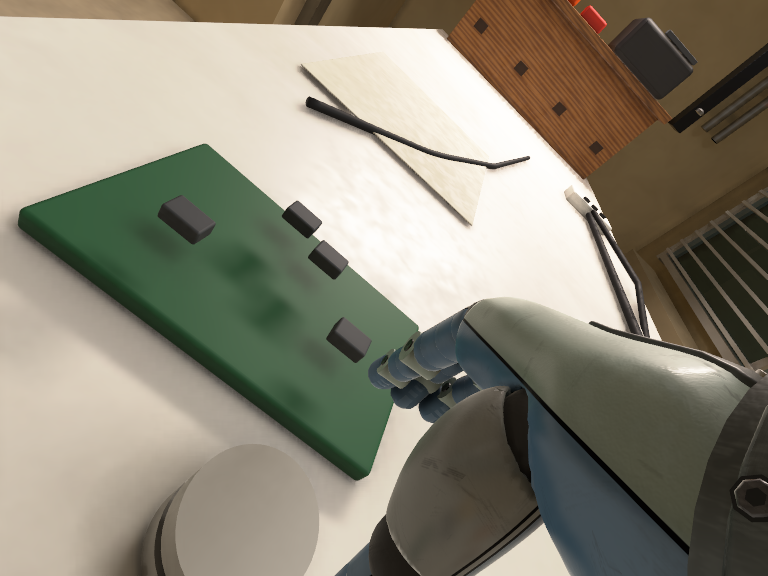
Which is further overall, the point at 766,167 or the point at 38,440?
the point at 766,167

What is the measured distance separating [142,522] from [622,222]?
5120mm

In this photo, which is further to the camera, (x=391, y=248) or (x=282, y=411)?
(x=391, y=248)

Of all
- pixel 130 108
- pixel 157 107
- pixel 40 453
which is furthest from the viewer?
pixel 157 107

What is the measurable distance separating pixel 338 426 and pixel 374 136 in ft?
1.83

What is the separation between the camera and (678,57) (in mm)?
1886

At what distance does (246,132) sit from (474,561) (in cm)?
49.2

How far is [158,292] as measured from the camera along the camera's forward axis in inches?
10.49

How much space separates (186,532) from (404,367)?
0.12 m

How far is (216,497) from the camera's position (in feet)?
0.61

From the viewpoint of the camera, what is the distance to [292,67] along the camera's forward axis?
665 mm

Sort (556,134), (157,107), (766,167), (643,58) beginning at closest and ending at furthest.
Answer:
(157,107) < (643,58) < (556,134) < (766,167)

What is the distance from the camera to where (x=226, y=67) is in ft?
1.74

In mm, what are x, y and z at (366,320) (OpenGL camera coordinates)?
(-16, -31, -382)

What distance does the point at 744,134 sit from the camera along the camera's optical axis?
376.9cm

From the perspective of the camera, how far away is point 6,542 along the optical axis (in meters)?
0.17

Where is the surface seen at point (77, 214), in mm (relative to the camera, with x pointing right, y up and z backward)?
(-198, 47, -263)

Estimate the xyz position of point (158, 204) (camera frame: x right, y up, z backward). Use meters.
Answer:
(-0.171, 0.063, -0.308)

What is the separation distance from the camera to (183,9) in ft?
7.47

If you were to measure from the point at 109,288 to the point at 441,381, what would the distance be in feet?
0.72

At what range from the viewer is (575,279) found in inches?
39.16

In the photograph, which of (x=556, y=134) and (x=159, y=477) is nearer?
(x=159, y=477)

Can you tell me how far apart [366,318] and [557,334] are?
30.9cm
